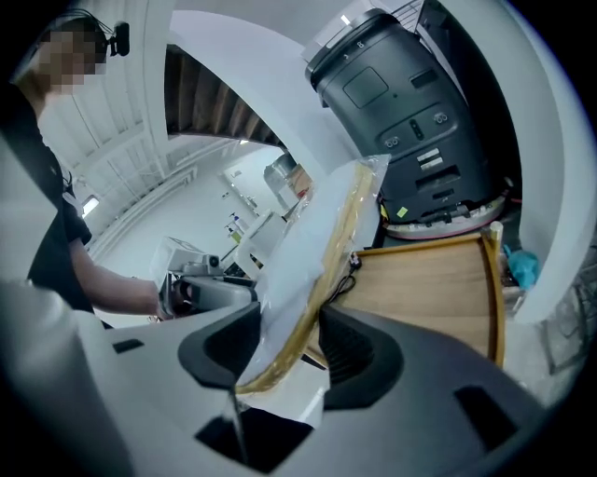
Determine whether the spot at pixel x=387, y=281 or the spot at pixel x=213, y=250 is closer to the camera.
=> The spot at pixel x=387, y=281, it seems.
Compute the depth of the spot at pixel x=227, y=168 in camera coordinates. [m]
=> I'd estimate 3.16m.
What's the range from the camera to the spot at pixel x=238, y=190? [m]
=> The depth is 3.23m.
